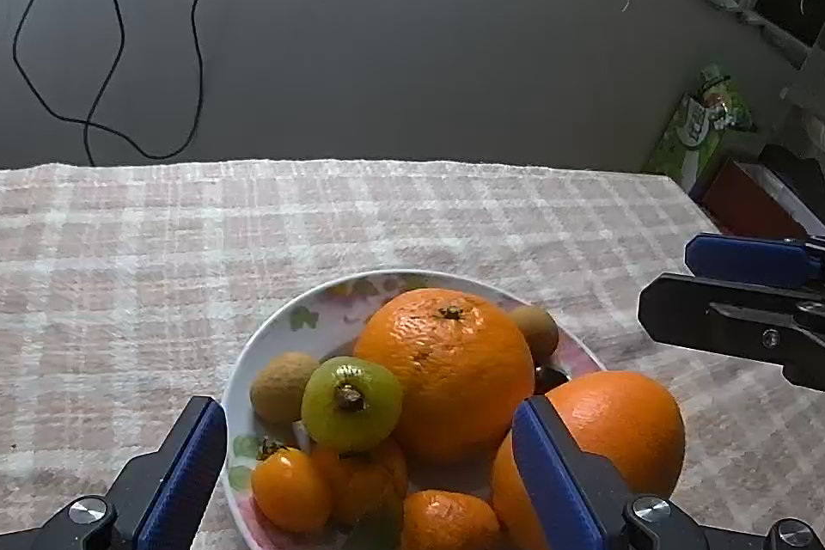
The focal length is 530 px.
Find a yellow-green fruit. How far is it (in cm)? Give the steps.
Location: (277, 392)
Endpoints: (268, 422), (292, 352)
Span in pixels = √((292 − 268)² + (422 − 352)²) = 74 px
True span ≈ 2.8 cm
Distance from the camera = focal length × true span ÷ span in pixels = 530 × 2.8 ÷ 74 = 20.1 cm
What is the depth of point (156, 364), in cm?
22.8
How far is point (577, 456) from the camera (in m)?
0.093
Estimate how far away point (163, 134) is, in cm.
60.3
